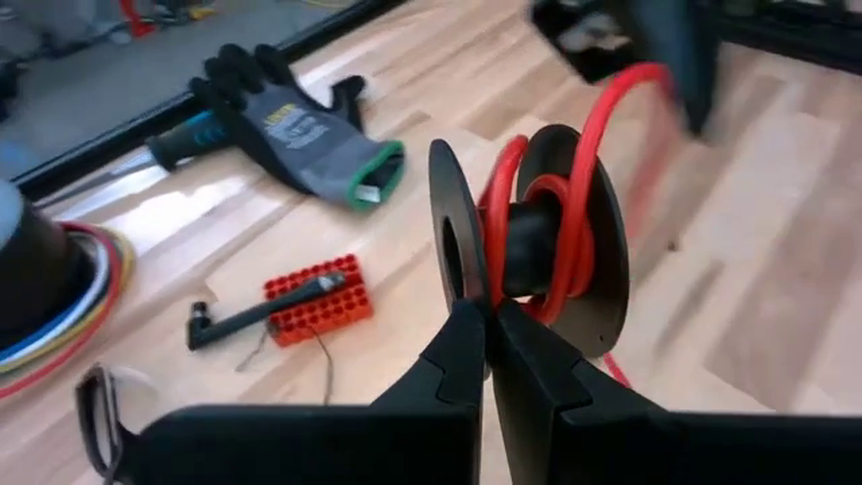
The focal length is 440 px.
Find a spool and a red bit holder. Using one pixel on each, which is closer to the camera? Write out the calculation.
Spool: at (587, 324), depth ≈ 12.4 cm
Red bit holder: at (327, 314), depth ≈ 27.6 cm
Comparison: 12.4 < 27.6
Closer: spool
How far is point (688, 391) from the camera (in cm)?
23.7
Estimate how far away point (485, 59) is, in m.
0.469
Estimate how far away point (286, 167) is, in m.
0.361
